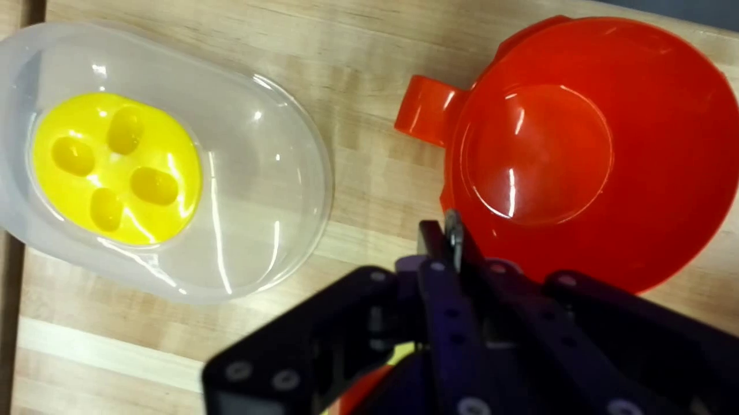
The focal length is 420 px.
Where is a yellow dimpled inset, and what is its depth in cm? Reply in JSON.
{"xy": [115, 168], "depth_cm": 24.9}
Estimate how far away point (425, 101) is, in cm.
20.8
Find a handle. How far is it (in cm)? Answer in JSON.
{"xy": [428, 110], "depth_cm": 20.9}
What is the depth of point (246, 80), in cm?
27.5
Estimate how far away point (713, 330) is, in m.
0.101
